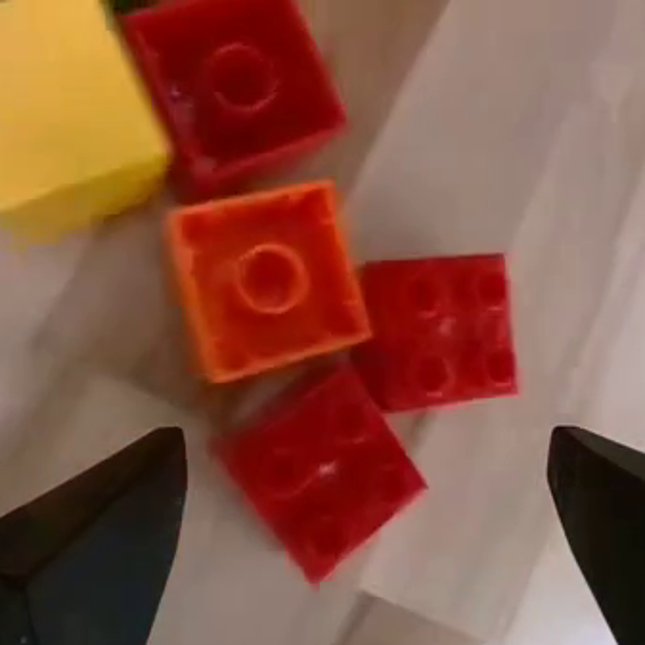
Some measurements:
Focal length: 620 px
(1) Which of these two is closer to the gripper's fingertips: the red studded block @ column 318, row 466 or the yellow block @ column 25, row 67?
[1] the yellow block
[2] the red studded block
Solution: [2] the red studded block
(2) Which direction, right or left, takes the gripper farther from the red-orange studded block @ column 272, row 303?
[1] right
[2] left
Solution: [1] right
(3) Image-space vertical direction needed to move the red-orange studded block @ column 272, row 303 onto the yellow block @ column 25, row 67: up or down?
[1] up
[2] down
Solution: [1] up
